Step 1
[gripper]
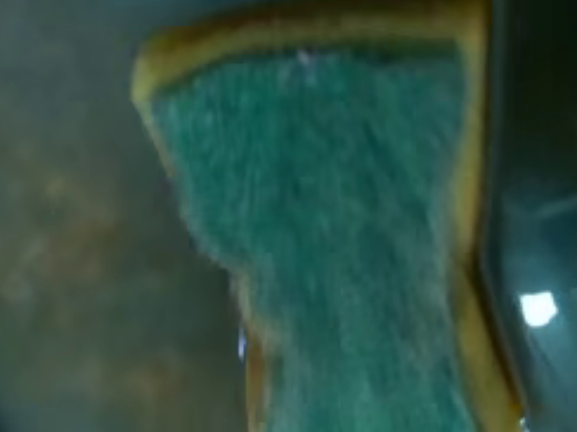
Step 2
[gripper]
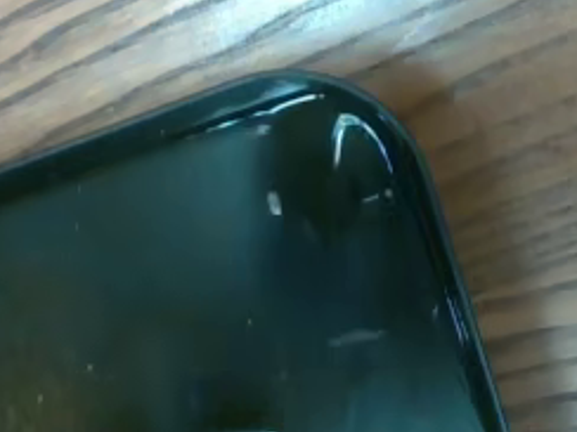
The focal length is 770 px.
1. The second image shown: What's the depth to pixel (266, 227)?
Close to 18 centimetres.
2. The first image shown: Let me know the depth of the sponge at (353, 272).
12 centimetres or so.
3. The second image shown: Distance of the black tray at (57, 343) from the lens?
20 centimetres or so.
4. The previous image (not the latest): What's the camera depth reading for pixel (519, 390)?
Close to 15 centimetres.
